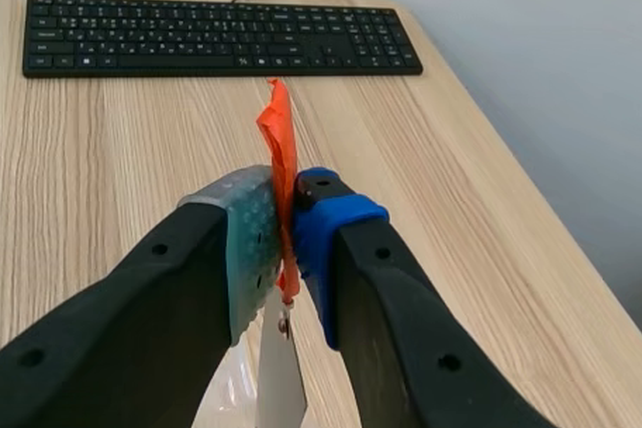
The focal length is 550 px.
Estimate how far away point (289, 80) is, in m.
0.585
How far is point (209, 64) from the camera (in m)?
0.556
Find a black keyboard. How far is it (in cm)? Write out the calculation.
Position in the image: (220, 35)
Opposite edges: (24, 37), (408, 37)
Apparent size = 408 - 24 = 384 px
Physical size ~ 41.1 cm
Depth = focal length * physical size / apparent size = 550 * 41.1 / 384 = 58.9 cm
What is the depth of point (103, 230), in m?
0.415
